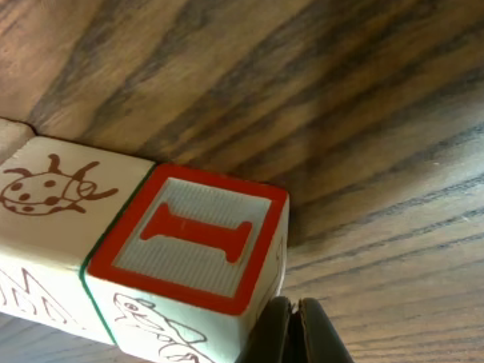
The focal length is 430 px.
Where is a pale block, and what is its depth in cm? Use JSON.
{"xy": [184, 270], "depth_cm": 7.5}
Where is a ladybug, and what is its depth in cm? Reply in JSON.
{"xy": [39, 195], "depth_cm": 8.4}
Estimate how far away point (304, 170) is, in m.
0.086
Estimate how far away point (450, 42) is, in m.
0.063
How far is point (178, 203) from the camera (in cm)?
8.5
